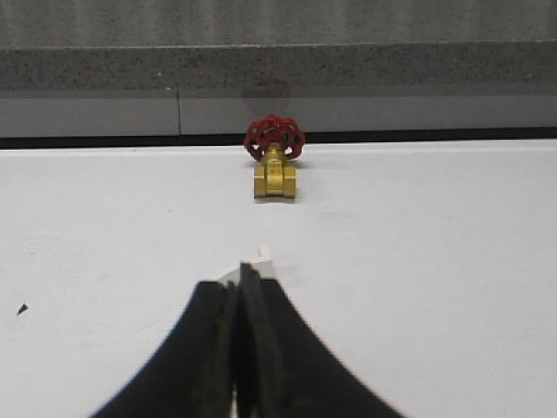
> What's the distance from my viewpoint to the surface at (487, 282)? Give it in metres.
0.409 meters
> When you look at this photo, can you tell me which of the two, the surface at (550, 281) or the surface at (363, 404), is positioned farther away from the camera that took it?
the surface at (550, 281)
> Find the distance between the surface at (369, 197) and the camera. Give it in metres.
0.500 meters
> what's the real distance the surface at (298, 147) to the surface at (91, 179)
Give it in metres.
0.180 meters
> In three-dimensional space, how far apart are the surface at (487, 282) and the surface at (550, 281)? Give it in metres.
0.039 meters
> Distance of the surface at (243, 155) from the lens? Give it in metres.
0.560 meters
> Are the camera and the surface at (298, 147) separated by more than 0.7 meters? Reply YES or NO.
NO
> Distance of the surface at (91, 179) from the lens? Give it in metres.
0.517 meters
